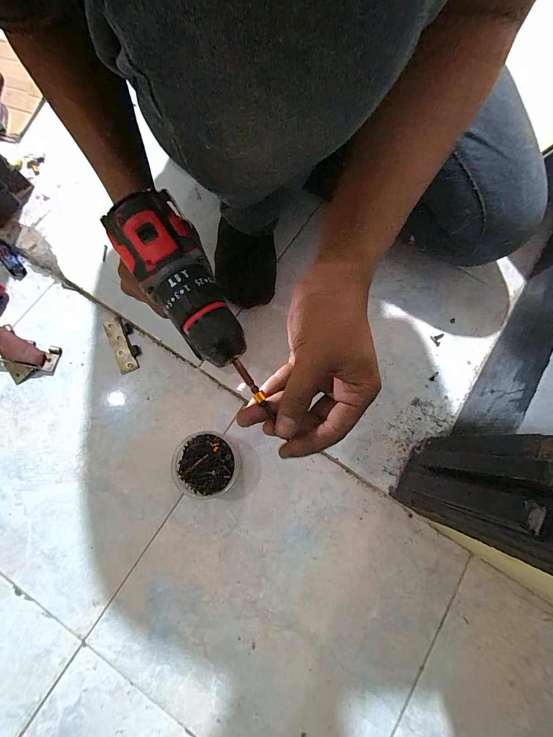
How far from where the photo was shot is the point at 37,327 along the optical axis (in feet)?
1.72

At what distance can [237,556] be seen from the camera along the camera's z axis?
0.46 m

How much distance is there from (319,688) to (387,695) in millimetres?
91

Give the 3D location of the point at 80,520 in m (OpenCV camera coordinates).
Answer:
(-0.290, 0.225, 0.464)

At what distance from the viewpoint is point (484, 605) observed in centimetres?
45.7

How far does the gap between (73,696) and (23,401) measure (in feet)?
1.34

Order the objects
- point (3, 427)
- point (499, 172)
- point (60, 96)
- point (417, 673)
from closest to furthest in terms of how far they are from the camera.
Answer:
point (60, 96)
point (499, 172)
point (417, 673)
point (3, 427)

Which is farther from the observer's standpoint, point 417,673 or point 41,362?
point 41,362

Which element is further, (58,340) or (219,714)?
(58,340)

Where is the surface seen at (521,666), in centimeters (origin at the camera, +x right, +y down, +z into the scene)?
(33.2, 40.4, 44.2)

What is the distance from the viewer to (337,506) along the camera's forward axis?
1.568 feet

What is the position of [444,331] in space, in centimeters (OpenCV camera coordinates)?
(27.9, -6.1, 52.5)

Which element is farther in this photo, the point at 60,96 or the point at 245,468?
the point at 245,468

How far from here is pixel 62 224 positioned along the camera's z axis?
1.829 ft

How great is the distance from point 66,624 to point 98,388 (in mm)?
326

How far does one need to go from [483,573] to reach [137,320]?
653mm

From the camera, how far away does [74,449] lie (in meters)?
0.48

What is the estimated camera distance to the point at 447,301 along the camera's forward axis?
542mm

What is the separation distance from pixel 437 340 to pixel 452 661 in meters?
0.45

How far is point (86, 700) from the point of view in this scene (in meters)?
0.42

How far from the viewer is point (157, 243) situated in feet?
0.75

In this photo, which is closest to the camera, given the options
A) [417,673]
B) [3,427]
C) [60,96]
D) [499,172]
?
[60,96]

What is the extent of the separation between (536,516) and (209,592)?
0.41 metres
